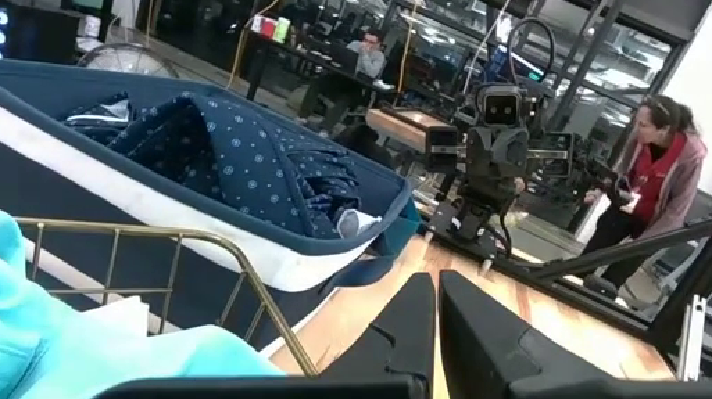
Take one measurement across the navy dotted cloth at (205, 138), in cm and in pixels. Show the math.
Physical size ≈ 24.8 cm
Edges: (113, 97), (358, 207)
Size in pixels = √((358 - 113)² + (207 - 97)²) = 269 px
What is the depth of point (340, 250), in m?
0.283
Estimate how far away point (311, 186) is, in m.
0.398
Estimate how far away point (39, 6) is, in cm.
291.0
